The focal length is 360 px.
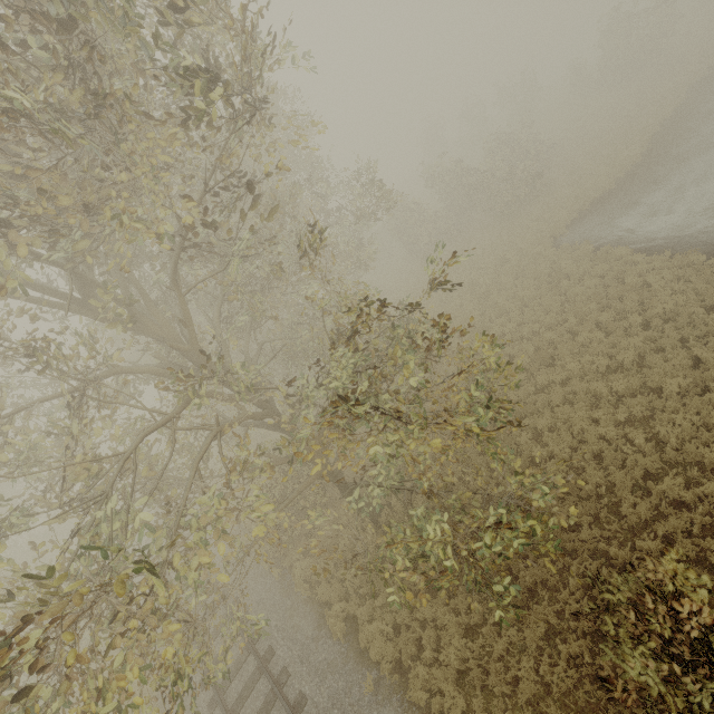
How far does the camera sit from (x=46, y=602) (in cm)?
348

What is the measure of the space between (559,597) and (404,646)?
4.37 m

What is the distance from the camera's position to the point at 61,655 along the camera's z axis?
13.7 feet

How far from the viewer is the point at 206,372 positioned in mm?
9711

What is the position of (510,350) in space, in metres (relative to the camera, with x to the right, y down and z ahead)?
(6.82, -0.27, 15.88)

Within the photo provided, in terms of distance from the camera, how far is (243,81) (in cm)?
607

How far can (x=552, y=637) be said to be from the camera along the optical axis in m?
8.57

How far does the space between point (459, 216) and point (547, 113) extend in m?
23.5

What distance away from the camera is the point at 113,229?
21.2 ft

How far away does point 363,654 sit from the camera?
10.5 meters

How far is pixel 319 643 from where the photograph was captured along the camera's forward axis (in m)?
11.2

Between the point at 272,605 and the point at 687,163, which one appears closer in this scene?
the point at 272,605

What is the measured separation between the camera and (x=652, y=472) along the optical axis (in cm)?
977

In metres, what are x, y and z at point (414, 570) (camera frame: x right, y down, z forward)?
(1.37, 5.11, 8.54)

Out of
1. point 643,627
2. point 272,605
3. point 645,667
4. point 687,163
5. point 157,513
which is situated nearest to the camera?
point 645,667

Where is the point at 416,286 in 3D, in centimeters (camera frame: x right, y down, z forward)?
(455, -540, 2720)

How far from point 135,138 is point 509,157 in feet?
98.7

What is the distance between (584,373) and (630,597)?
8.48 metres

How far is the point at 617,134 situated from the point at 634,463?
26351 millimetres

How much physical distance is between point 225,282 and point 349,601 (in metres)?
10.7

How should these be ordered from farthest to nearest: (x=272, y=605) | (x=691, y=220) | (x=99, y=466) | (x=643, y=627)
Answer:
(x=691, y=220) > (x=272, y=605) > (x=99, y=466) > (x=643, y=627)

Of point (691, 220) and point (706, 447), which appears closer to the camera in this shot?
point (706, 447)

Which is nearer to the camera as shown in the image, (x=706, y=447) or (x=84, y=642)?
(x=706, y=447)
